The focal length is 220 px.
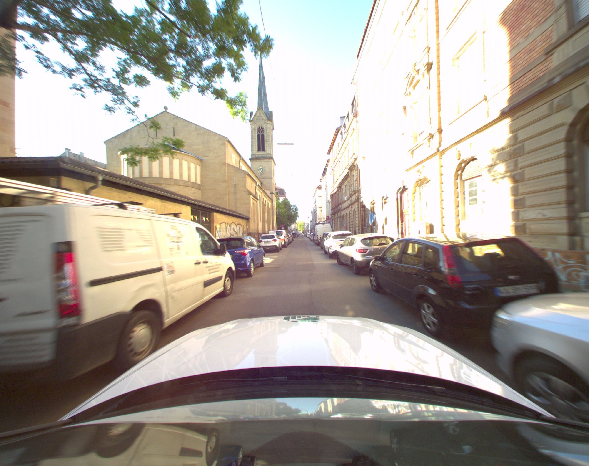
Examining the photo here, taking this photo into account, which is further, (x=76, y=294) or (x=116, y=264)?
(x=116, y=264)

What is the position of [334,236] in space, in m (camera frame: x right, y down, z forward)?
(2.15, 0.27, 13.33)

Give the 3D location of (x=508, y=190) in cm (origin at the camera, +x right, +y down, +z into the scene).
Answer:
(581, -114, 611)

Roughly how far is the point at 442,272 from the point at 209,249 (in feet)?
14.2

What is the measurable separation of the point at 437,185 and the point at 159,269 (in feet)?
33.0

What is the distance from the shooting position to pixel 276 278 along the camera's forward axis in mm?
7582

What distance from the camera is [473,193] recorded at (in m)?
8.21

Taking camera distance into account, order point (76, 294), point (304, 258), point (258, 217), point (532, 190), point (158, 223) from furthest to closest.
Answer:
point (258, 217)
point (304, 258)
point (532, 190)
point (158, 223)
point (76, 294)

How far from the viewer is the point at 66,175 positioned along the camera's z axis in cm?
617

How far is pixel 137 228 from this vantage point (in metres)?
2.87

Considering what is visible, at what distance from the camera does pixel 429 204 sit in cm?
1036

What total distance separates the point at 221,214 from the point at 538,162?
699 inches

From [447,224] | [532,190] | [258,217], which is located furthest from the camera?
[258,217]

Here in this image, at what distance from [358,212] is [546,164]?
16.5m

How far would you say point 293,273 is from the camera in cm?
842

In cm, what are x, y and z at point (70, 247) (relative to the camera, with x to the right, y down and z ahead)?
(-218, 15, 211)

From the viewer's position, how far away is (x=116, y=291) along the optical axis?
7.73 ft

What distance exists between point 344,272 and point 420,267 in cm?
519

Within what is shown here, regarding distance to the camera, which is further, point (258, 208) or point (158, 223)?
point (258, 208)

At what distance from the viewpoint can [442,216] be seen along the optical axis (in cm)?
898

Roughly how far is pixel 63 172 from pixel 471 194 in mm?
13202

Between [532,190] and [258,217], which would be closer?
[532,190]

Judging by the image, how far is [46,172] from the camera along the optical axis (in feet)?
20.0
